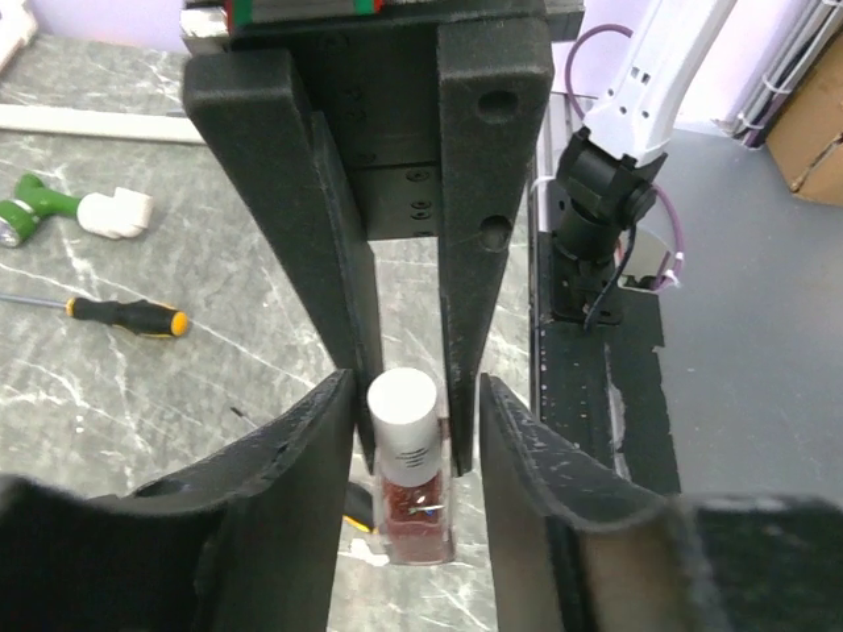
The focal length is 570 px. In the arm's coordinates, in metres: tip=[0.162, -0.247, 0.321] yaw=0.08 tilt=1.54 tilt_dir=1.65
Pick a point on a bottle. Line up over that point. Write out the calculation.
Bottle: pixel (412, 473)
Where the gripper would land: (398, 612)
Error right in the picture: about -0.001 m
Error up in the picture: about -0.021 m (measured in the arm's xy plane; from this camera angle, the point appears above the landing spot)
Picture right, in the arm's axes = (cos(yaw), sin(yaw)) = (cos(0.08), sin(0.08)) = (0.997, 0.080)
Picture up, in the arm's axes = (-sin(yaw), cos(yaw)) = (-0.080, 0.997)
Move = error right * picture right + error up * picture up = -0.001 * (0.997, 0.080) + (-0.021) * (-0.080, 0.997) = (0.001, -0.021) m
New position = tip + move = (0.162, -0.247) + (0.001, -0.021) = (0.163, -0.268) m
Distance to move = sqrt(0.001^2 + (-0.021)^2) = 0.021 m
Lined up before the move (within 0.02 m)? 0.021 >= 0.02, so no
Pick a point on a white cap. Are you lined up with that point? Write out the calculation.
White cap: pixel (402, 398)
Where the gripper would land: (398, 612)
Error right in the picture: about -0.004 m
Error up in the picture: about -0.012 m (measured in the arm's xy plane; from this camera angle, the point appears above the landing spot)
Picture right, in the arm's axes = (cos(yaw), sin(yaw)) = (cos(0.08), sin(0.08)) = (0.997, 0.080)
Picture up, in the arm's axes = (-sin(yaw), cos(yaw)) = (-0.080, 0.997)
Move = error right * picture right + error up * picture up = -0.004 * (0.997, 0.080) + (-0.012) * (-0.080, 0.997) = (-0.003, -0.012) m
New position = tip + move = (0.162, -0.247) + (-0.003, -0.012) = (0.159, -0.259) m
Distance to move = sqrt((-0.003)^2 + (-0.012)^2) = 0.012 m
Lined up (within 0.02 m)? 0.012 < 0.02, so yes
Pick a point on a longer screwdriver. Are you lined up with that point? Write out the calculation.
Longer screwdriver: pixel (149, 319)
Where the gripper would land: (398, 612)
Error right in the picture: about -0.222 m
Error up in the picture: about 0.211 m
Picture right, in the arm's axes = (cos(yaw), sin(yaw)) = (cos(0.08), sin(0.08)) = (0.997, 0.080)
Picture up, in the arm's axes = (-sin(yaw), cos(yaw)) = (-0.080, 0.997)
Move = error right * picture right + error up * picture up = -0.222 * (0.997, 0.080) + 0.211 * (-0.080, 0.997) = (-0.238, 0.193) m
New position = tip + move = (0.162, -0.247) + (-0.238, 0.193) = (-0.076, -0.054) m
Distance to move = sqrt((-0.238)^2 + 0.193^2) = 0.306 m
Lined up (within 0.02 m)? 0.306 >= 0.02, so no
